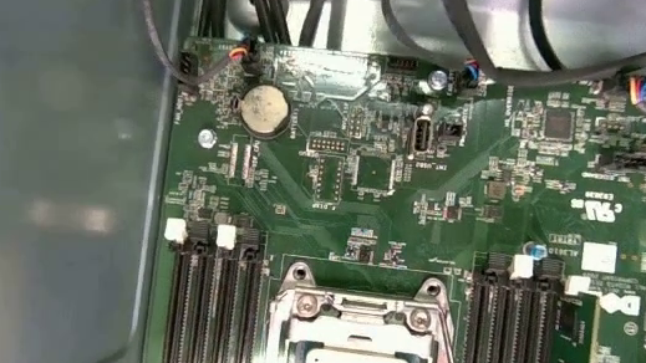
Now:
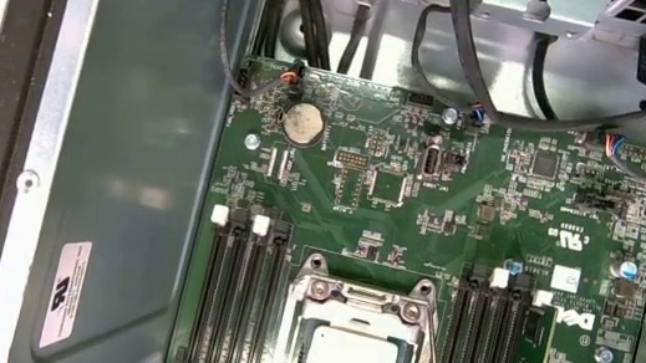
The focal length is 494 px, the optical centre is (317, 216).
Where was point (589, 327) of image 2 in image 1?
[634, 312]
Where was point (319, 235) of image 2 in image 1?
[299, 240]
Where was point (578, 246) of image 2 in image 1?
[609, 217]
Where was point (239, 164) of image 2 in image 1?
[195, 167]
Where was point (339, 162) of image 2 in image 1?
[313, 150]
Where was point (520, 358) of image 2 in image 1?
[558, 360]
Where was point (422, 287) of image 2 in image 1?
[429, 288]
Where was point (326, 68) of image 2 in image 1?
[286, 43]
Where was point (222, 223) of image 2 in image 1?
[180, 239]
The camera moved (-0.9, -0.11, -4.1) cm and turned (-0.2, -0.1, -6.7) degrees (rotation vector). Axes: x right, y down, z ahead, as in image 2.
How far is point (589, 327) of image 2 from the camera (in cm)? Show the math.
In image 1: (634, 312)
Lens distortion: small
Without the rotation = (634, 312) rotated by (0.2, 0.1, 6.7) degrees = (622, 347)
Disparity in x = 622 - 589 = 33 px
Pixels from centre = 622 - 317 = 305 px
Depth = (focal length * move right - pixels from centre * move ahead) / disparity = (494 * (-0.9) - 305 * (-4.1)) / 33 = (-444.6 - (-1250.5)) / 33 = 805.9 / 33 = 24.4 cm
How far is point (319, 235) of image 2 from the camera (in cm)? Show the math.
In image 1: (299, 240)
Lens distortion: small
Without the rotation = (299, 240) rotated by (0.2, 0.1, 6.7) degrees = (297, 236)
Disparity in x = 297 - 319 = -22 px
Pixels from centre = 297 - 317 = -20 px
Depth = (focal length * move right - pixels from centre * move ahead) / disparity = (494 * (-0.9) - (-20) * (-4.1)) / (-22) = (-444.6 - 82) / (-22) = -526.6 / (-22) = 23.9 cm
